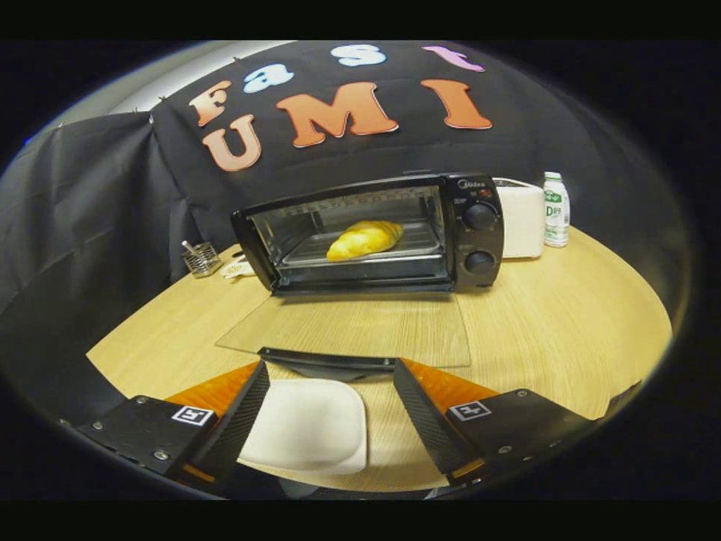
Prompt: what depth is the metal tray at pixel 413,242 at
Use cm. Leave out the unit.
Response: 36.5

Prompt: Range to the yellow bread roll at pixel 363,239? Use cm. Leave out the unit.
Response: 34.3

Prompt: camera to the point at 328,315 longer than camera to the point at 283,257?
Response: Nope.

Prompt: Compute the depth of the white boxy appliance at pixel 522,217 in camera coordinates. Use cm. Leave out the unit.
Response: 34.5

